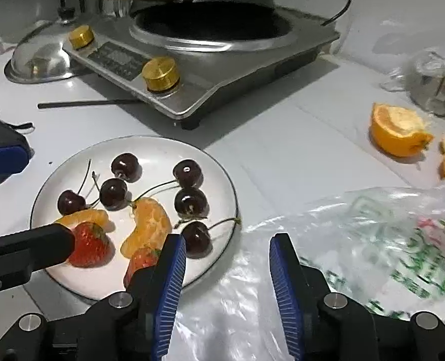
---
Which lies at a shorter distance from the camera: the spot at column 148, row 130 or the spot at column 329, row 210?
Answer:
The spot at column 329, row 210.
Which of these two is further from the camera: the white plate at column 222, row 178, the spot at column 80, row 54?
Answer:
The spot at column 80, row 54.
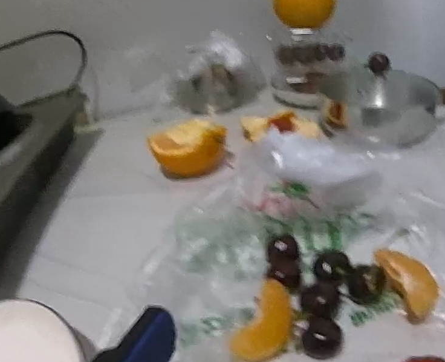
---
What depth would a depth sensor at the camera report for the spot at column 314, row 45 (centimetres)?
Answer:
53.9 centimeters.
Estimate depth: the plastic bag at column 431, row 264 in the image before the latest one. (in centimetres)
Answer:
24.8 centimeters.
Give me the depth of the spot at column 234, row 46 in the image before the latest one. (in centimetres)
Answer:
38.2 centimeters.
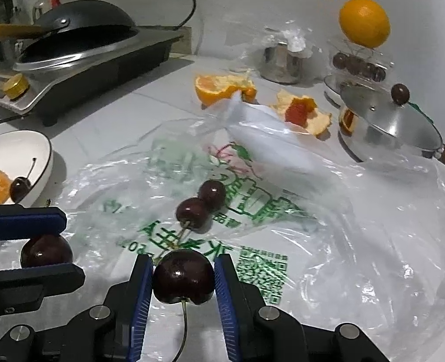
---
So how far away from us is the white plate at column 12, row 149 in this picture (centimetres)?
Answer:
27.9 centimeters.
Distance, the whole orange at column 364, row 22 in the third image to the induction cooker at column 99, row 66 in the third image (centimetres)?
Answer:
43.6 centimeters.
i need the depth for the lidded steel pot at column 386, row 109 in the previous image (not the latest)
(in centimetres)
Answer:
39.5 centimeters.
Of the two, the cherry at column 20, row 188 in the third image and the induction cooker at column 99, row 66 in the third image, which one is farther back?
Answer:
The induction cooker.
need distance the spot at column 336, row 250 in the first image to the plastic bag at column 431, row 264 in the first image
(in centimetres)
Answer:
10.6 centimeters.
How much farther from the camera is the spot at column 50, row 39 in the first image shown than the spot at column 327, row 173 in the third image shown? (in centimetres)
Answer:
30.7 centimeters.
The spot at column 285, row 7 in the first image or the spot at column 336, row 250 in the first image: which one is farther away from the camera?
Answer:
The spot at column 285, row 7 in the first image.
